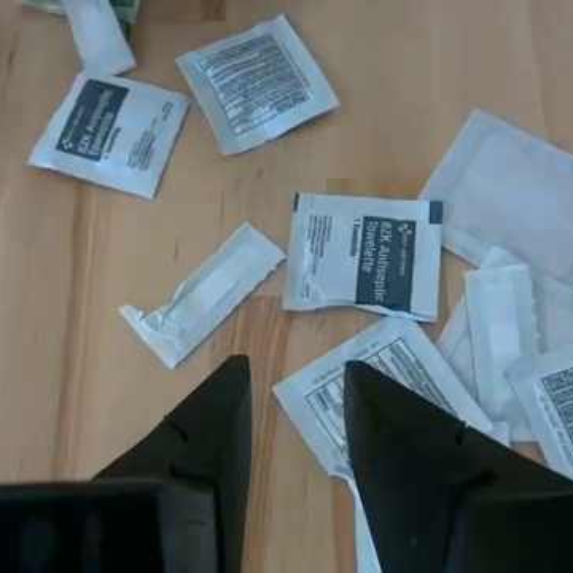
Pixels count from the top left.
Q: Find the left/right offset of the pale narrow packet located at (x=175, y=327) relative to the tips of the gripper.
1. 4.0cm left
2. 4.0cm right
A: 1
Q: Along the gripper's pointing direction, would the pale narrow packet located at (x=175, y=327) lie beyond a 20cm advance?
1. Yes
2. No
A: 2
